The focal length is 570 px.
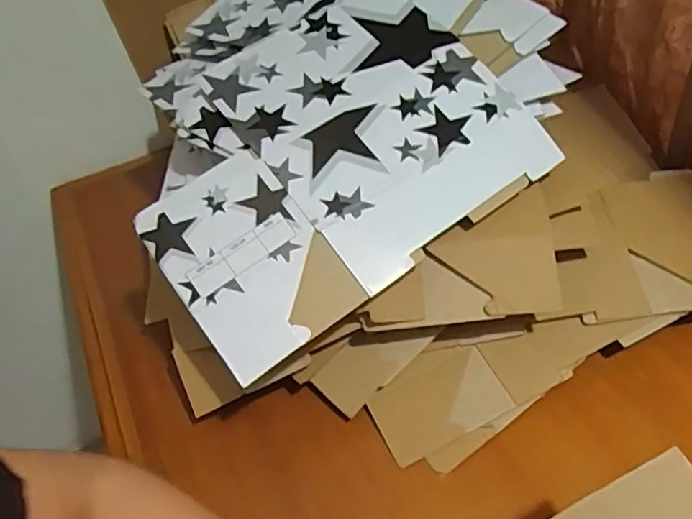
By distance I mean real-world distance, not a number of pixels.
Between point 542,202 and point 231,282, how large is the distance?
1.108 ft

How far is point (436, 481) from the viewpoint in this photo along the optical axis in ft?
1.82

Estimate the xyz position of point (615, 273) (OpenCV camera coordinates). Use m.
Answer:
(0.292, 0.015, 0.616)

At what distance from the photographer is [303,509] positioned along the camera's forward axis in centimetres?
54.7

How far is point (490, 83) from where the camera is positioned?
0.63 meters

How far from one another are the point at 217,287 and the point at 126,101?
20.47 inches

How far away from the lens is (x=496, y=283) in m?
0.57

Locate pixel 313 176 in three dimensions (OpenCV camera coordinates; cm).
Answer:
(-3.3, -8.4, 57.4)

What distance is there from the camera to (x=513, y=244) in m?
0.59

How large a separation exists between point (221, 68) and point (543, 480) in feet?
1.79

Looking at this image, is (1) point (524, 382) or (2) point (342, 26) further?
(2) point (342, 26)

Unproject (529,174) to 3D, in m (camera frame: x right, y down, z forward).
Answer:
(0.193, -0.089, 0.596)

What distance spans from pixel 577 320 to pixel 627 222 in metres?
0.13

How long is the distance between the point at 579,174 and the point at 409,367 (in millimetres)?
292

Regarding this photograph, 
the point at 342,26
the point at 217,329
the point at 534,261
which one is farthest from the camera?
the point at 342,26

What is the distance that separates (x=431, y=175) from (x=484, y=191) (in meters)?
0.06

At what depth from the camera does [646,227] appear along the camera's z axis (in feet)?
2.12

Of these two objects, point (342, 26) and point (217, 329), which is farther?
point (342, 26)

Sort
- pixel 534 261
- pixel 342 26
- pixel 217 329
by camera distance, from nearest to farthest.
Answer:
1. pixel 217 329
2. pixel 534 261
3. pixel 342 26

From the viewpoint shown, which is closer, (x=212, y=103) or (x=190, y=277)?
(x=190, y=277)

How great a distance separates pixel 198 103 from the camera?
0.63 meters

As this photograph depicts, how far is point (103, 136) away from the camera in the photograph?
95.1cm

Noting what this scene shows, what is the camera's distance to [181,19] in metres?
0.84
